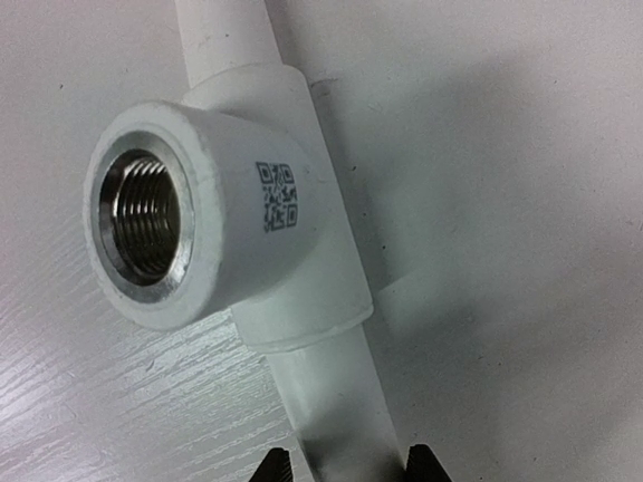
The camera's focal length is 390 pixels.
Rotate the picture 90 degrees clockwise: which edge, top or bottom, is the open threaded socket now closer to?
Answer: top
Would turning the camera right reduce the error in centring the open threaded socket?
Answer: no
